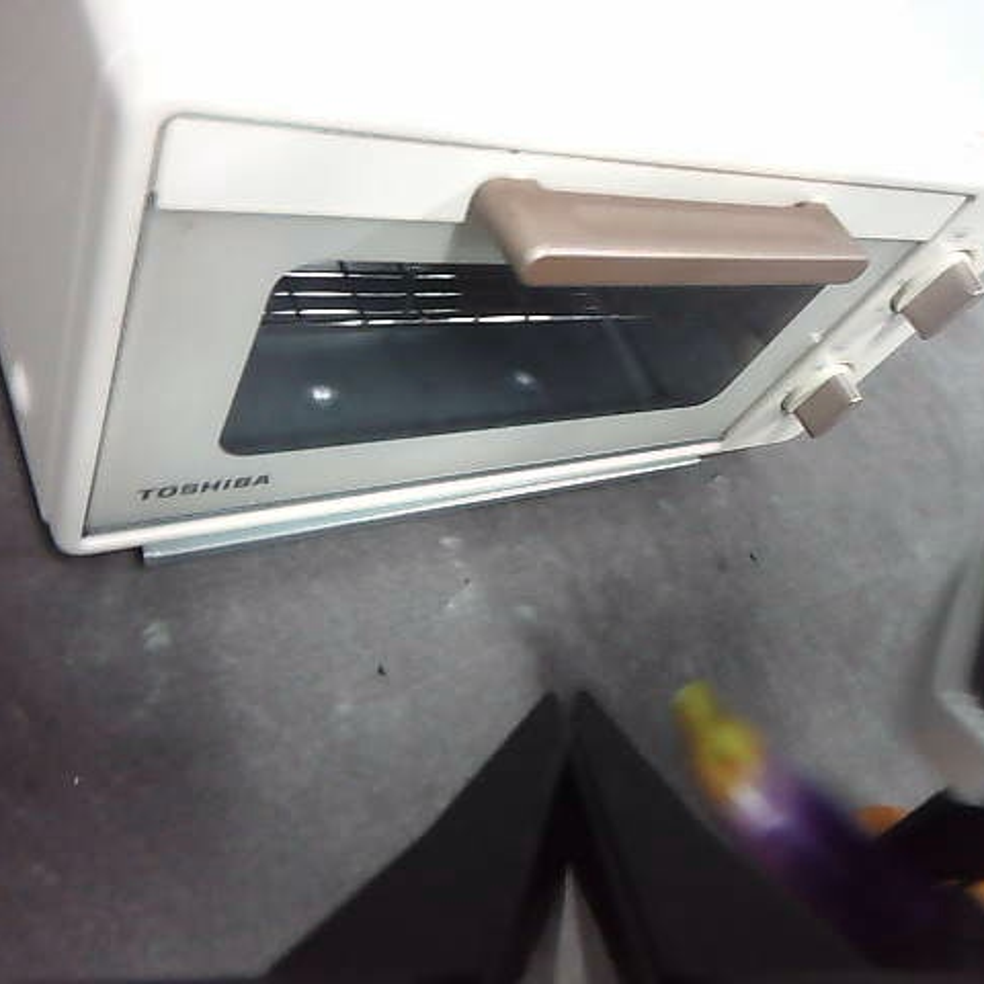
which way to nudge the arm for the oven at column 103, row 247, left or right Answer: left
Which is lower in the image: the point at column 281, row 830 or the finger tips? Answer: the point at column 281, row 830
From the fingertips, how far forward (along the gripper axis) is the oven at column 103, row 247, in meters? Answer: 0.11 meters
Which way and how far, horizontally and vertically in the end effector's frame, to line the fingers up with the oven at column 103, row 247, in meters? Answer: left by 0.10 meters, up by 0.05 meters
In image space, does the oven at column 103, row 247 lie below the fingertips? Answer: no
